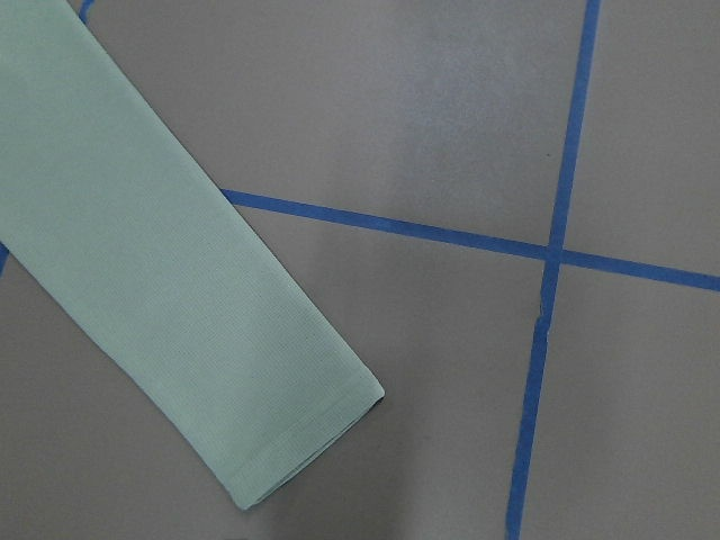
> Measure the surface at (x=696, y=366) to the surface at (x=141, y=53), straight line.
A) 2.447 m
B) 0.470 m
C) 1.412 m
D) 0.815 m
B
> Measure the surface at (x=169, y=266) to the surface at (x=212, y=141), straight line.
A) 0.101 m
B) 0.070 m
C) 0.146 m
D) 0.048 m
A
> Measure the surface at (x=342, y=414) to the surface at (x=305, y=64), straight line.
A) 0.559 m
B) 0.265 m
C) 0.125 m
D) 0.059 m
B
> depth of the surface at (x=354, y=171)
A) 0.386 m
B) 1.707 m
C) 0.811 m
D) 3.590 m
A
